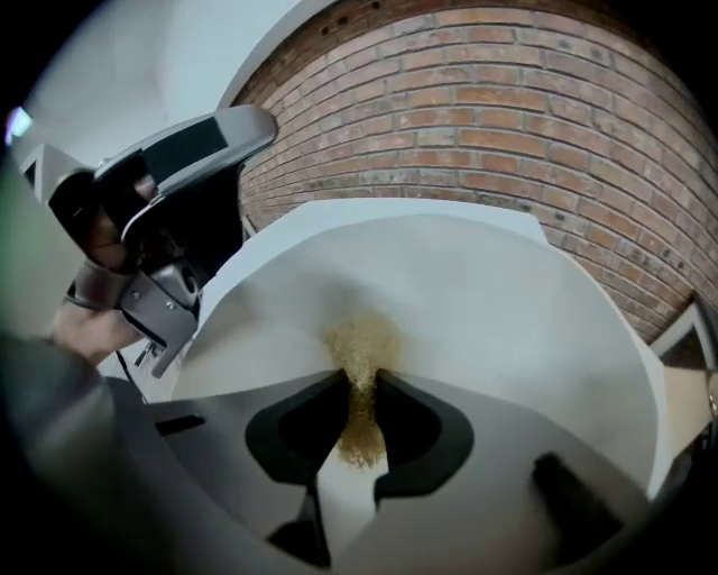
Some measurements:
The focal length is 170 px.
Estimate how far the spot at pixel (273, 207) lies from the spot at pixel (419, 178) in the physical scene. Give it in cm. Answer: 112.6 cm
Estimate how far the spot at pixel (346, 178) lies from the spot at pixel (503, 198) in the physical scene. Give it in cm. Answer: 59.1 cm
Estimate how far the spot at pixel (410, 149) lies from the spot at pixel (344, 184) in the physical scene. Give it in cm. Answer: 32.9 cm
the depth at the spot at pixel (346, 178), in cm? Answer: 65.1 cm
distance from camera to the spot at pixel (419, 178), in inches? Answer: 19.4 in
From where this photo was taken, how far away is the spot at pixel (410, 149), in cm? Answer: 44.1 cm
